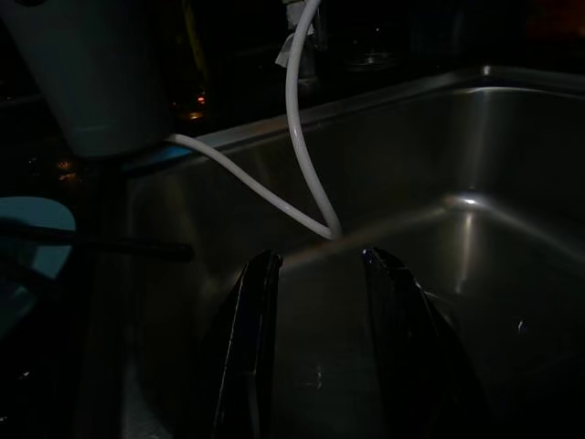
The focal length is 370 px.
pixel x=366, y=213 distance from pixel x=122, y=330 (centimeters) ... 37.7
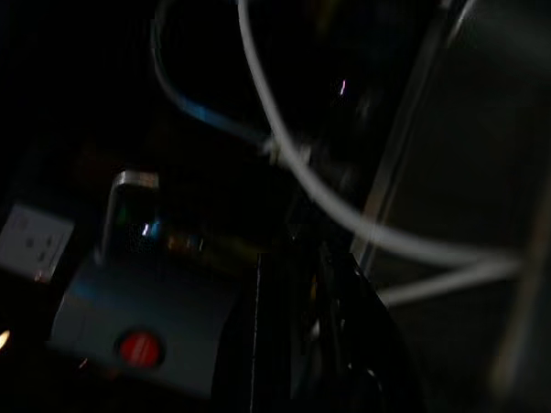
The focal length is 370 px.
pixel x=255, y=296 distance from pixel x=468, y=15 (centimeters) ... 50.1
